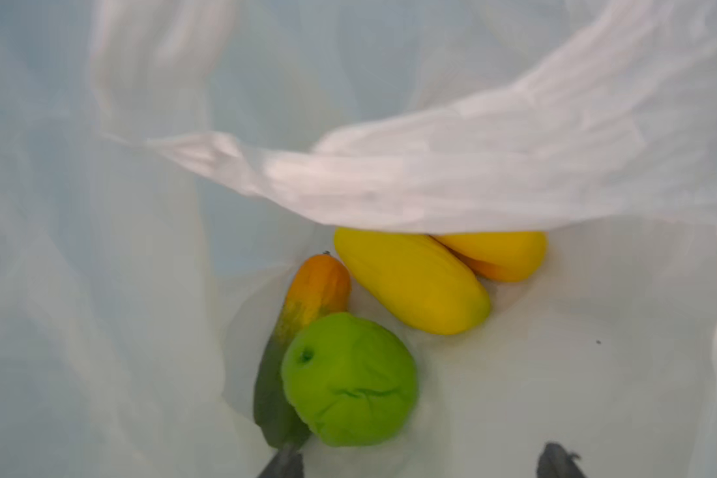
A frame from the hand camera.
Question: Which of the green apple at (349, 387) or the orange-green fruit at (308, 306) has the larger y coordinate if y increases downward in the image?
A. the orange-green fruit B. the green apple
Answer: B.

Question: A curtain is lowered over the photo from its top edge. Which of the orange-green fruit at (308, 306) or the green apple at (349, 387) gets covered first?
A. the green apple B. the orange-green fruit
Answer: B.

